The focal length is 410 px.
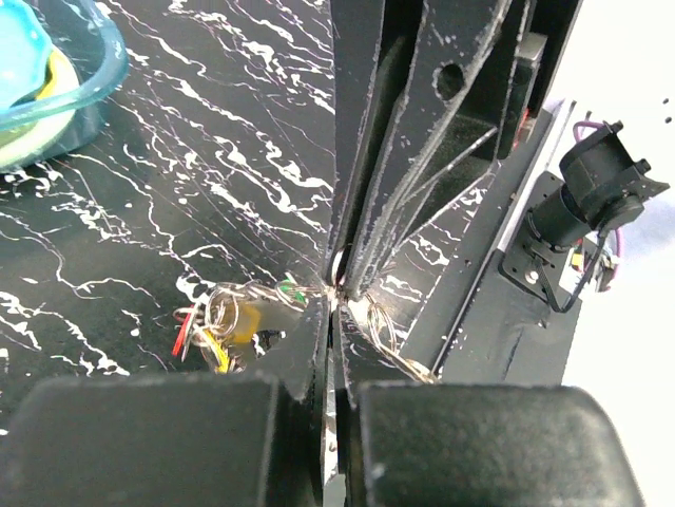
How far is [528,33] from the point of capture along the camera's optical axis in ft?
0.404

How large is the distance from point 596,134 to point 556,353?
22.6 centimetres

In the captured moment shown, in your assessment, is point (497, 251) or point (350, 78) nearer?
point (350, 78)

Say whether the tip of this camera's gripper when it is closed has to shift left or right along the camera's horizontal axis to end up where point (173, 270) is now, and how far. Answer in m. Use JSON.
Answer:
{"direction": "left", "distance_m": 0.147}

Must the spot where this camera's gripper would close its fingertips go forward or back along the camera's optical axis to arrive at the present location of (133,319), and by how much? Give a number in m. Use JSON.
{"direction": "forward", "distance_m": 0.191}

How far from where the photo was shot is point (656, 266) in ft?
1.783

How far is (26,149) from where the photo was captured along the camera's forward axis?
35.6cm

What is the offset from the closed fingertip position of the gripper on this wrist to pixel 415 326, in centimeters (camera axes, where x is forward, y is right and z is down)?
(26.2, 7.8, 5.0)

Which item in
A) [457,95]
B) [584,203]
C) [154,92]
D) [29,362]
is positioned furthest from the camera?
[154,92]

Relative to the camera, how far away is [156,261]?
0.369 m

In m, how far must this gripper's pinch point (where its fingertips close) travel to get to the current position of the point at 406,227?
0.040

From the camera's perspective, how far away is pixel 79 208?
0.372 metres

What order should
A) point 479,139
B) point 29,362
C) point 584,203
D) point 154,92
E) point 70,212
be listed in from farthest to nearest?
point 154,92, point 584,203, point 70,212, point 29,362, point 479,139

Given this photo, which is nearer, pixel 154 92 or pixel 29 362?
pixel 29 362

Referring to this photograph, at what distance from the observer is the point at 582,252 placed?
51.8 cm

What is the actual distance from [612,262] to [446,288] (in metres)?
0.240

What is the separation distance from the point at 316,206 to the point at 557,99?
1.660ft

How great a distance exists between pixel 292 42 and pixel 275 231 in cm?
30.6

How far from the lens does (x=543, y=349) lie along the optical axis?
0.430 metres

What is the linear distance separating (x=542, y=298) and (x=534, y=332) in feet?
0.147

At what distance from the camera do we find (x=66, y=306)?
1.087 feet

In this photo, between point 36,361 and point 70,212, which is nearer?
point 36,361

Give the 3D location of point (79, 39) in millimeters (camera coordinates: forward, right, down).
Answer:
(463, -296, -248)

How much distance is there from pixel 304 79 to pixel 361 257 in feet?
1.503

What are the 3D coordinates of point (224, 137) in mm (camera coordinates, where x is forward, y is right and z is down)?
(453, -127, -132)

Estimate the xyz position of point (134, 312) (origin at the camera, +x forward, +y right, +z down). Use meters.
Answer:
(0.343, -0.172, 0.046)

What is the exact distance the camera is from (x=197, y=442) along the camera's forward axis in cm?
3.7
